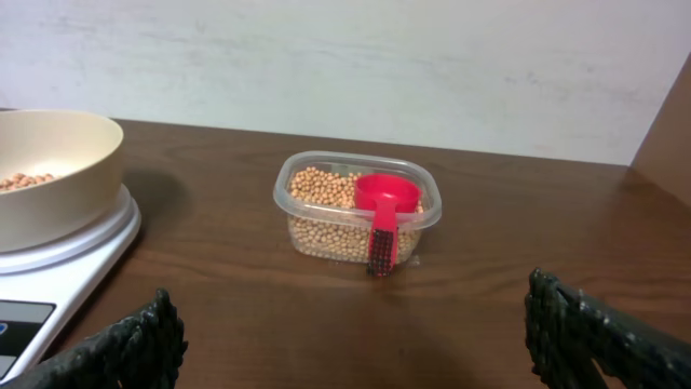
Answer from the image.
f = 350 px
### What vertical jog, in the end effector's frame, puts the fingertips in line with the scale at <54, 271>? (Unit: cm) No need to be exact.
down 10 cm

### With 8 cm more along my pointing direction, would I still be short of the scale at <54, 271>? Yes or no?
yes

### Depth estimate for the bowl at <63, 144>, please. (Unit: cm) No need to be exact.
36 cm

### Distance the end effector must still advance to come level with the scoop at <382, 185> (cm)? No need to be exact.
26 cm

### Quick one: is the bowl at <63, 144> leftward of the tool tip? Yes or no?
yes

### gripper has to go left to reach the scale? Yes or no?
yes

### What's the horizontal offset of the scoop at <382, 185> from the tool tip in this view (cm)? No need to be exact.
right 4 cm

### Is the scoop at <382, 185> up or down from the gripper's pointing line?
down

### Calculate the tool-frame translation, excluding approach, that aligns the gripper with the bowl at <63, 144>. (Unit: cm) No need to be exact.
left 29 cm, down 3 cm

